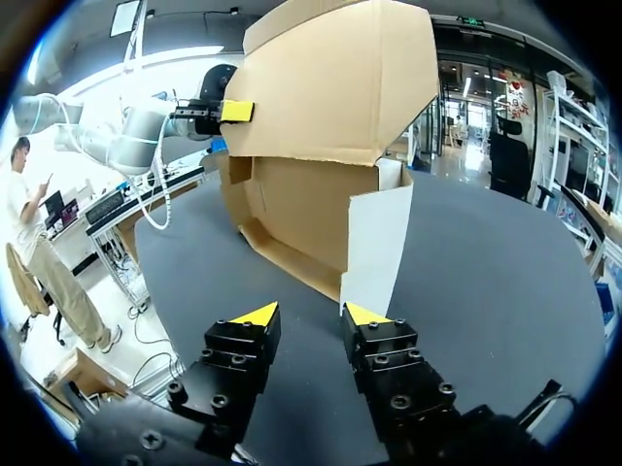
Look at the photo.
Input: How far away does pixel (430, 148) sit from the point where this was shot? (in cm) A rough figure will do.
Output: In camera coordinates, pixel (430, 148) has a depth of 205 centimetres.
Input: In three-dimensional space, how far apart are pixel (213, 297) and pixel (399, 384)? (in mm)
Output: The straight-line distance between pixel (213, 297) and pixel (399, 384) is 224 millimetres.
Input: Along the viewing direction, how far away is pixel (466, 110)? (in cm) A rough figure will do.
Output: Pixel (466, 110) appears at a camera distance of 344 centimetres.
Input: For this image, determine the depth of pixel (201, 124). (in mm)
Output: The distance from the camera to pixel (201, 124) is 225 millimetres.
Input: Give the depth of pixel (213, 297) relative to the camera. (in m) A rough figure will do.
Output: Relative to the camera, pixel (213, 297) sits at a depth of 0.22 metres.
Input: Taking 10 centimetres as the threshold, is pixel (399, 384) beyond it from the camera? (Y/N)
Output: N
